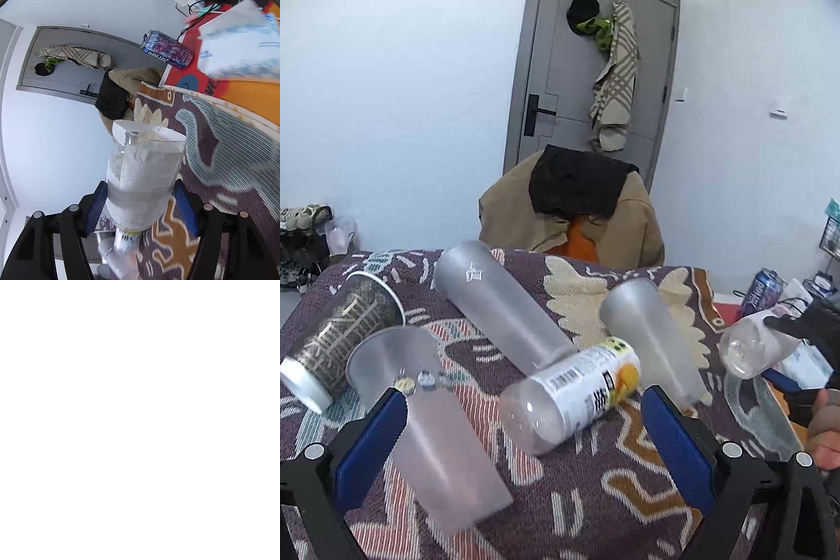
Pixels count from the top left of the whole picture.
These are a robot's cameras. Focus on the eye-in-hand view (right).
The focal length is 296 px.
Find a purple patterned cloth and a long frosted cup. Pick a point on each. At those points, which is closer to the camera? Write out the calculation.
Purple patterned cloth: at (570, 528), depth ≈ 18.3 cm
Long frosted cup: at (503, 311), depth ≈ 31.6 cm
Comparison: 18.3 < 31.6
Answer: purple patterned cloth
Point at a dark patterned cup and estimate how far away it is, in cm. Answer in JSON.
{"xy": [341, 346], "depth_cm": 22.9}
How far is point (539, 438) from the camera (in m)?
0.220
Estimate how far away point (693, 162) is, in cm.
118.6
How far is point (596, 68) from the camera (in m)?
1.169
